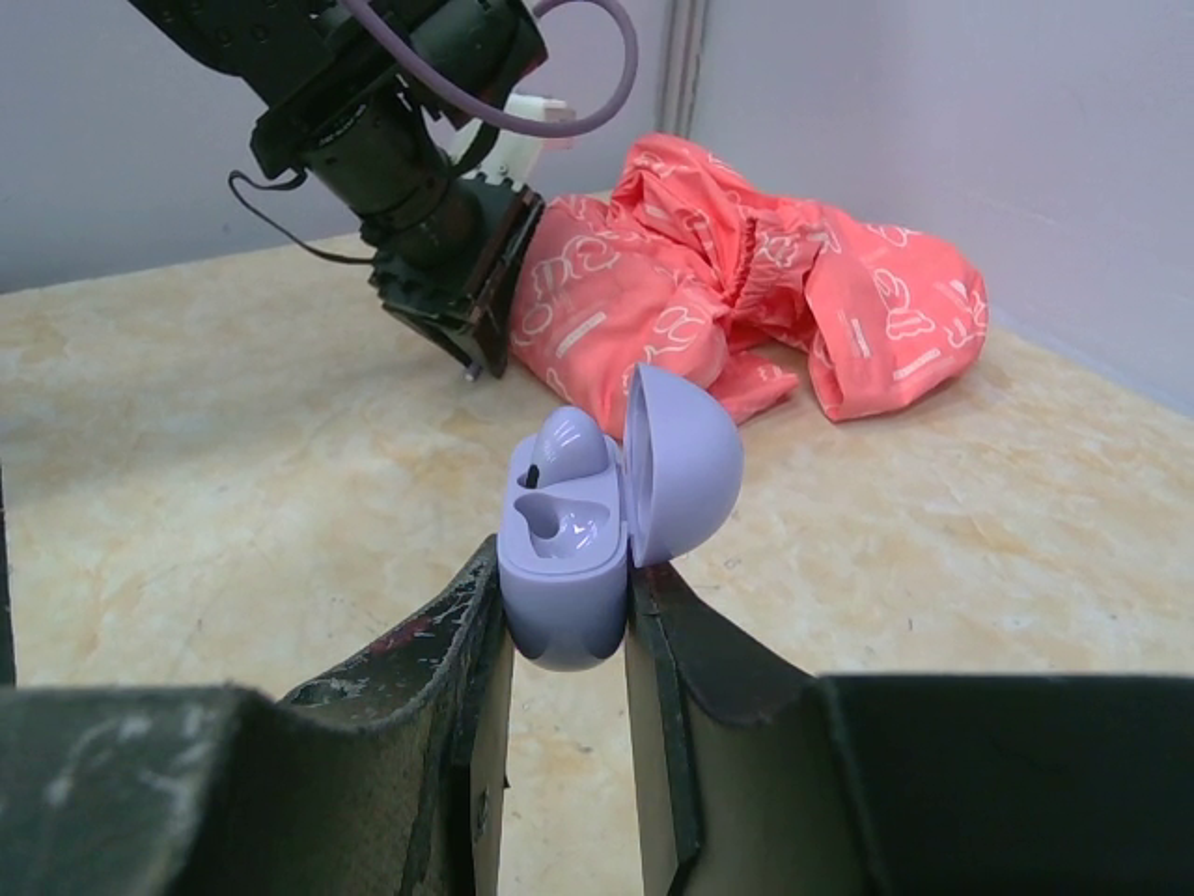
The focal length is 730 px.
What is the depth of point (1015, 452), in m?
0.477
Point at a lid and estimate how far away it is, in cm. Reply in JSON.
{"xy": [681, 437], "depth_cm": 11.0}
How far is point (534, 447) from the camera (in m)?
0.132
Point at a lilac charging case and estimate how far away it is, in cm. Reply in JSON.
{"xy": [573, 532], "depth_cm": 11.8}
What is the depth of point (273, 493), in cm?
40.2
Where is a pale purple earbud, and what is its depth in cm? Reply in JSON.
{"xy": [569, 452], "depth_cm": 12.7}
